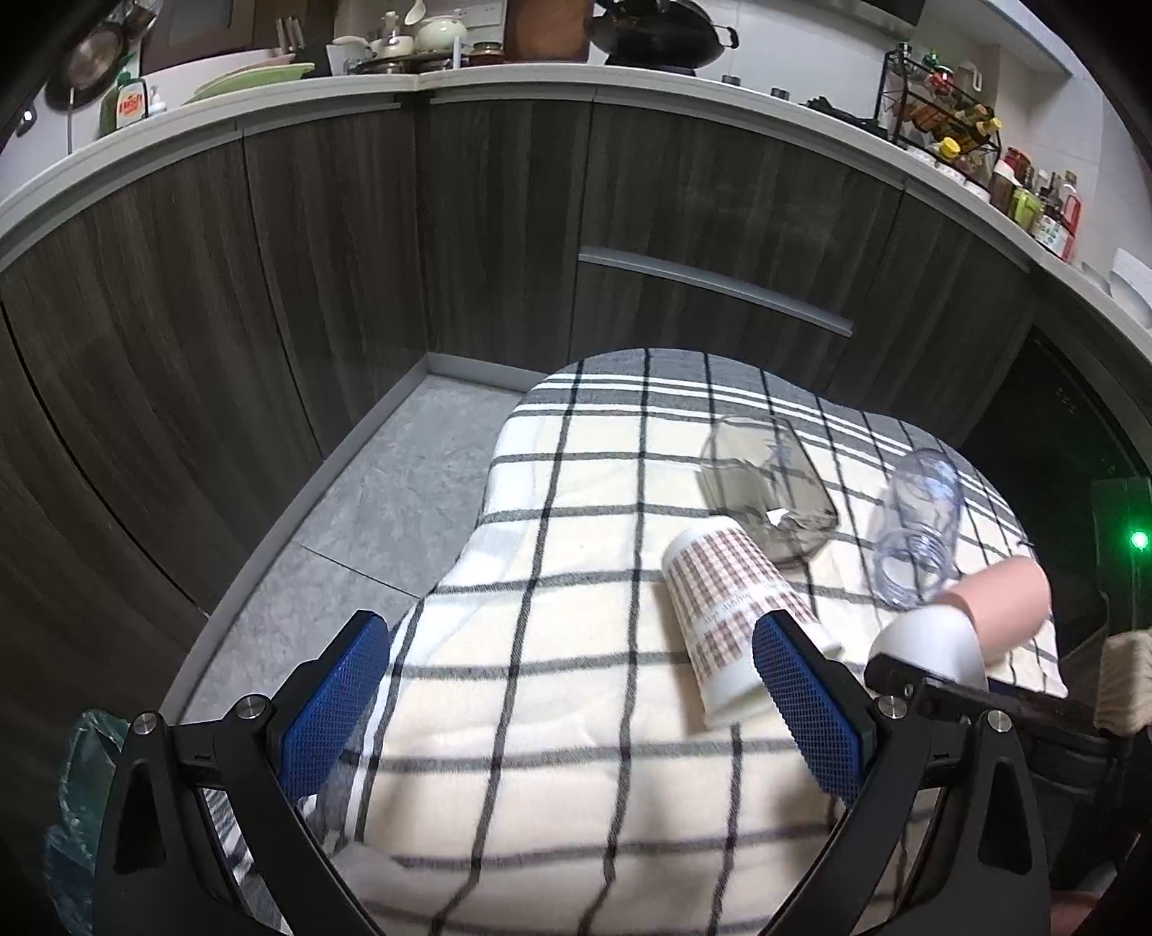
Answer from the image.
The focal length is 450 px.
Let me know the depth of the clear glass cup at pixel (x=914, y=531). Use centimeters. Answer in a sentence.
It's 23.0 cm away.
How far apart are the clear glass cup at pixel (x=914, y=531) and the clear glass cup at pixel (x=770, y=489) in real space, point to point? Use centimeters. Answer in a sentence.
It comes to 11.5 cm.
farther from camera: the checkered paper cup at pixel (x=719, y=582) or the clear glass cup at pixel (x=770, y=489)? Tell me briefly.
the clear glass cup
